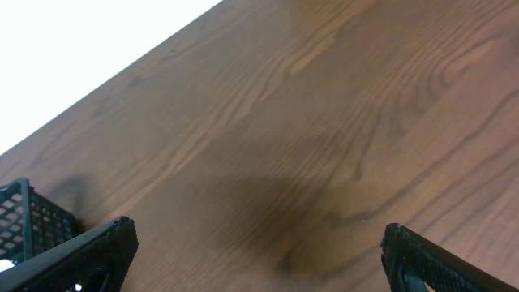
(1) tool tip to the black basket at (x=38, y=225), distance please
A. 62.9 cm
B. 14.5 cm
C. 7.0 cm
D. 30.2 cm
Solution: D
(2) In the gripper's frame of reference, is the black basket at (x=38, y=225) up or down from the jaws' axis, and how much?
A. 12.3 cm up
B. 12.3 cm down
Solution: B
